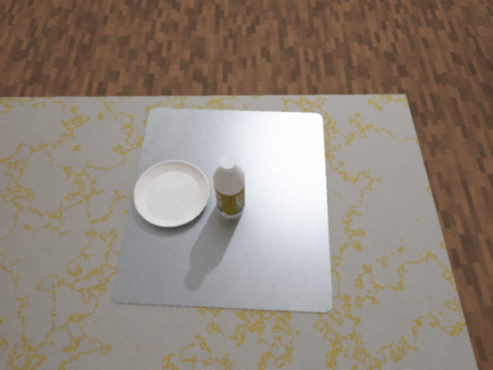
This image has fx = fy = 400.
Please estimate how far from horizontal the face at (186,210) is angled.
Around 1°.

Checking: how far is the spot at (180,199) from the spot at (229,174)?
Around 19.1 cm.

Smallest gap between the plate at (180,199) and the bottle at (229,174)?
Around 1.8 cm.

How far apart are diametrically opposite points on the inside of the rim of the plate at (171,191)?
Around 15.4 cm.

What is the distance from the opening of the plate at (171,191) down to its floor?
Around 1.6 cm.

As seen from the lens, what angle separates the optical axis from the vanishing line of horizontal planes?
Around 61°.

